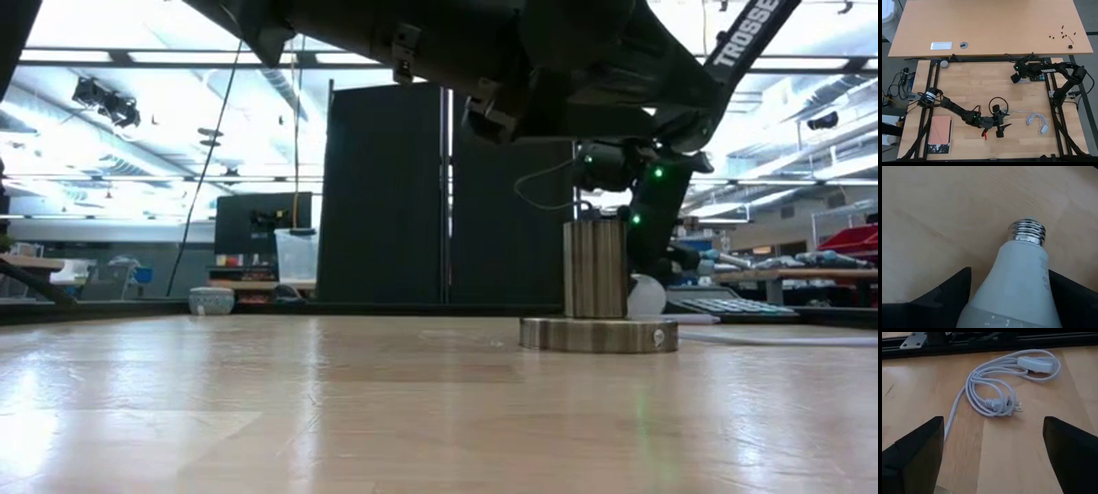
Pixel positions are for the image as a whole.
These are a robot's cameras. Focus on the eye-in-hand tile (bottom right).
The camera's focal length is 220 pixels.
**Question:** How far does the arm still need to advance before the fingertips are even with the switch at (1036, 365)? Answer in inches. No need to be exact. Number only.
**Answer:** 9

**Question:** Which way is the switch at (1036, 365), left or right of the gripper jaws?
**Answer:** right

